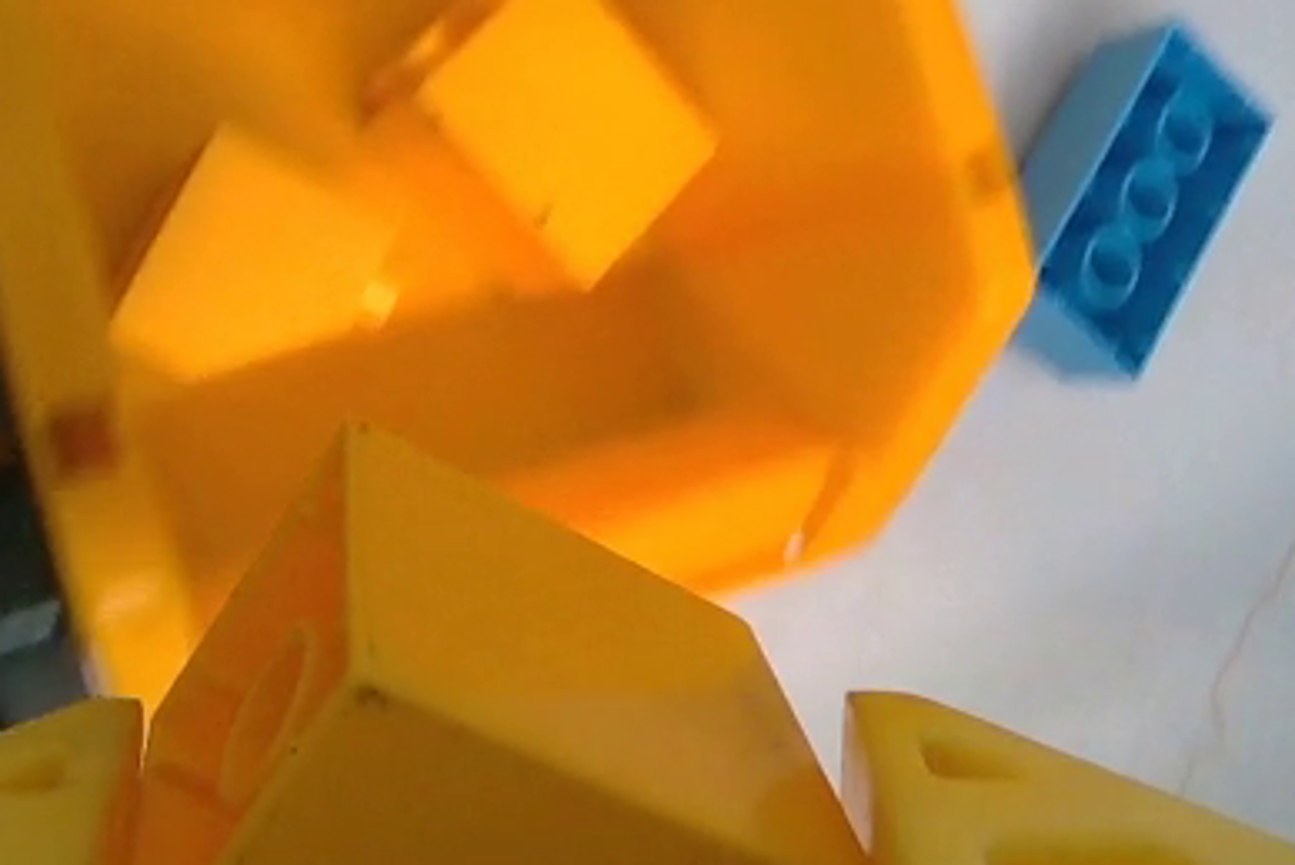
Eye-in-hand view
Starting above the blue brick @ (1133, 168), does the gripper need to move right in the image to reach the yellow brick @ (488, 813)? no
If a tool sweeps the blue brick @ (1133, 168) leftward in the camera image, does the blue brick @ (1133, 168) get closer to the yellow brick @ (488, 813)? yes
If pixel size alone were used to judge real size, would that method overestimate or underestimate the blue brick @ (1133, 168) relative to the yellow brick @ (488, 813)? underestimate
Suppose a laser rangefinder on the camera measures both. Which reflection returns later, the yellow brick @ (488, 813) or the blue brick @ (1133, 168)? the blue brick
